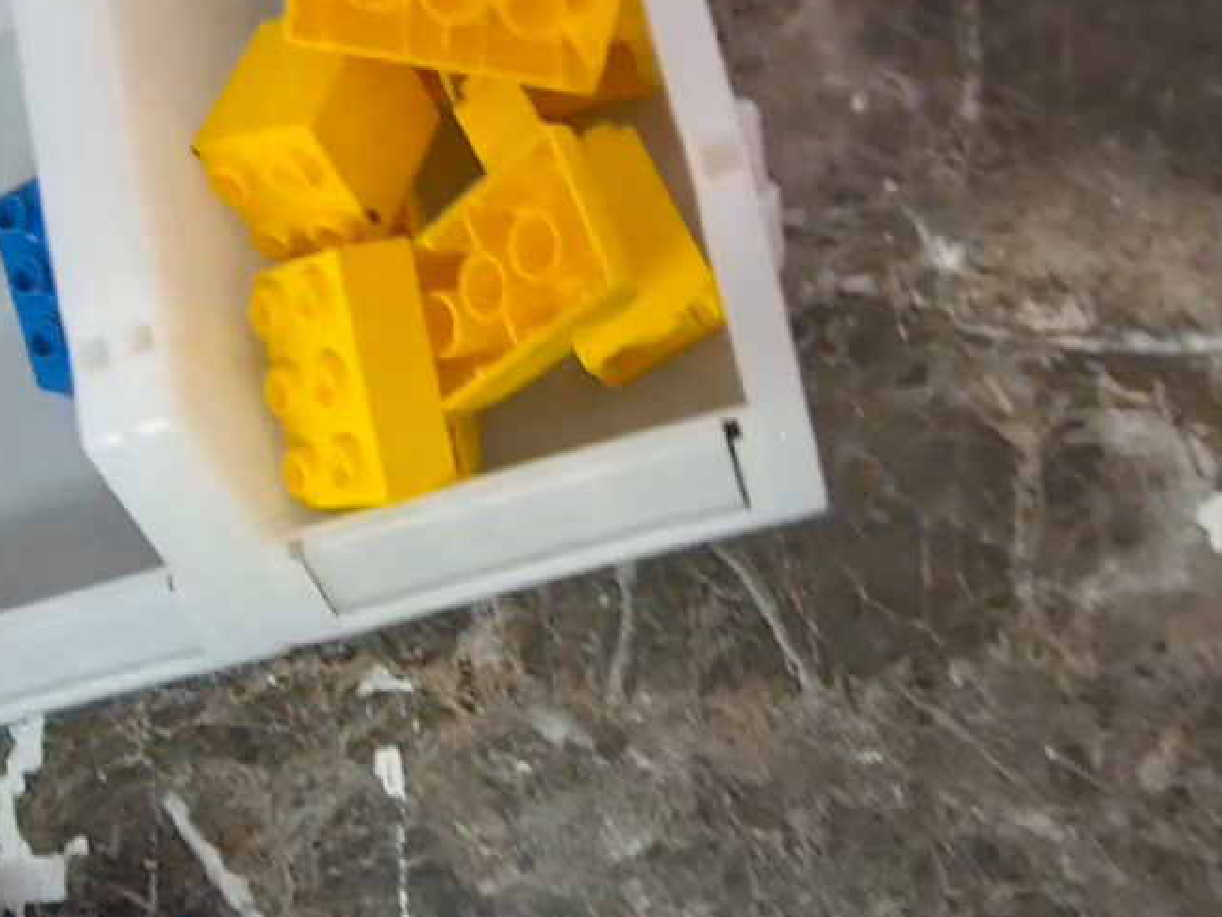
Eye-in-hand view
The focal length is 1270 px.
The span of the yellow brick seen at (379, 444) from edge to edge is 0.034 meters.
